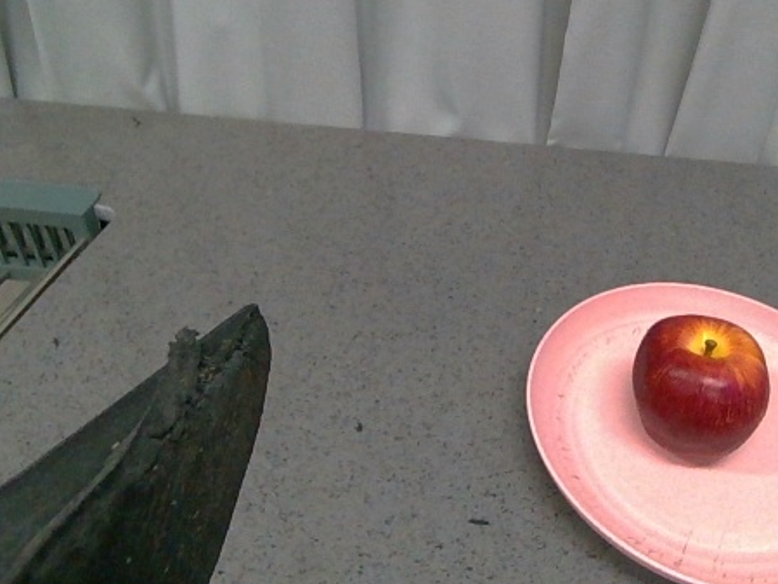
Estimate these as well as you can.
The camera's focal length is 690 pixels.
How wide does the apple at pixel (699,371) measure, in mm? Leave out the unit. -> 74
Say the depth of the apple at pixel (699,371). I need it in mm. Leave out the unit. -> 382
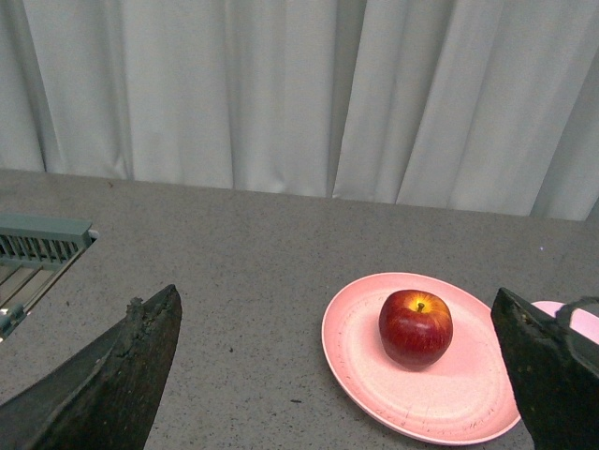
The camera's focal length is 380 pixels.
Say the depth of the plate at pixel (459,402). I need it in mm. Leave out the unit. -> 380
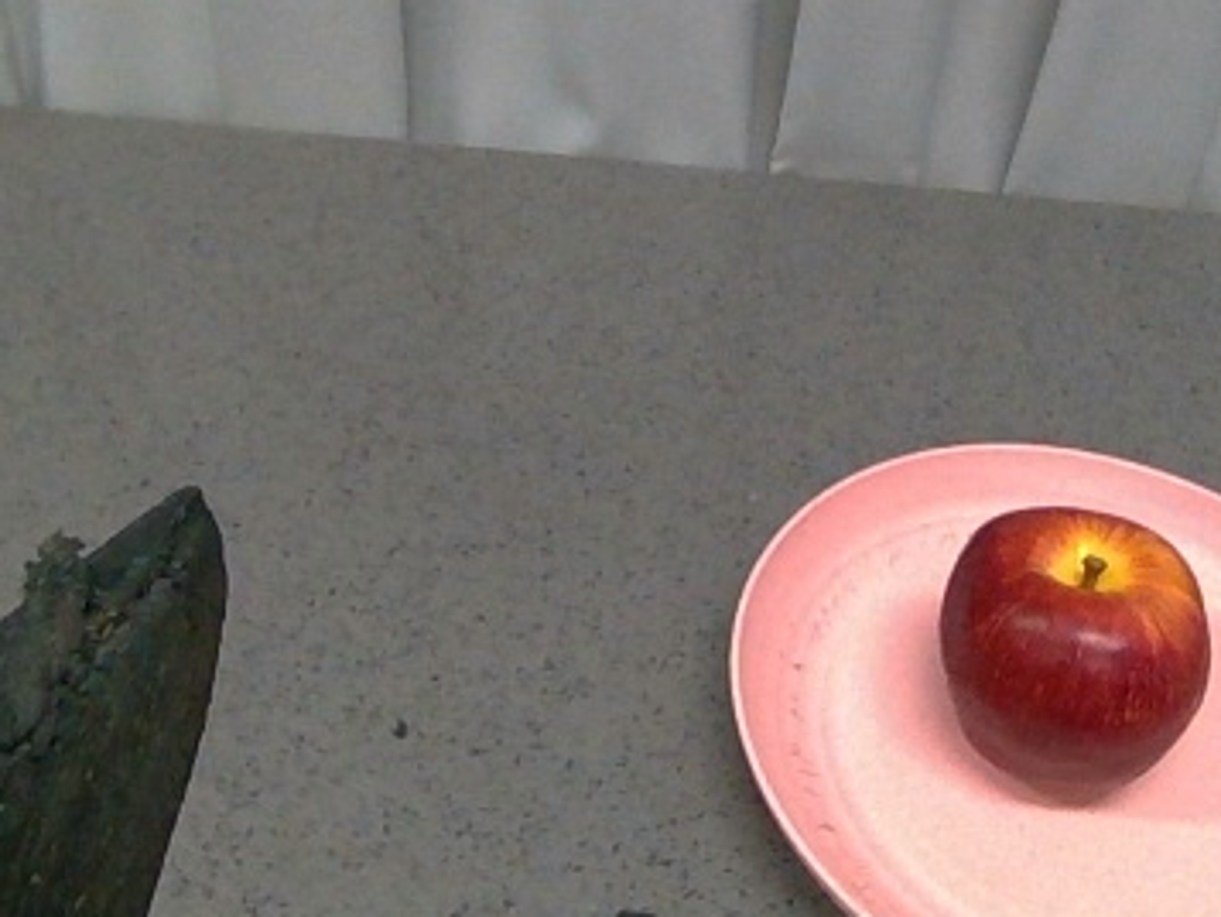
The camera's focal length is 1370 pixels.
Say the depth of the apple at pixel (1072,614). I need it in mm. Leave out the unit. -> 383
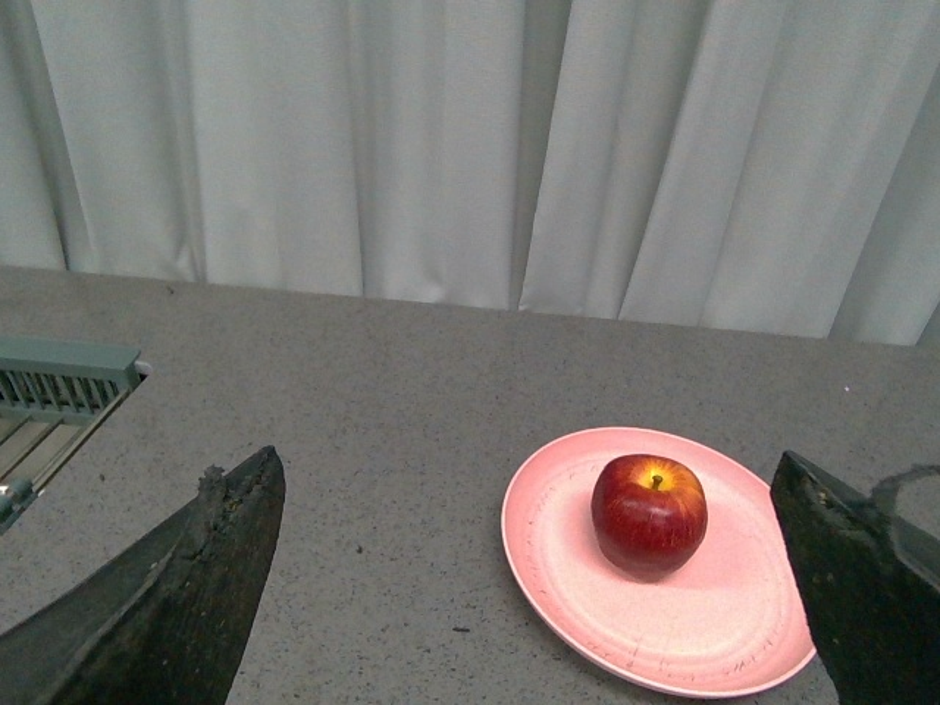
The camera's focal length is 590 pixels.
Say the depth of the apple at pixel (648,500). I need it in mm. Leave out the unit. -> 383
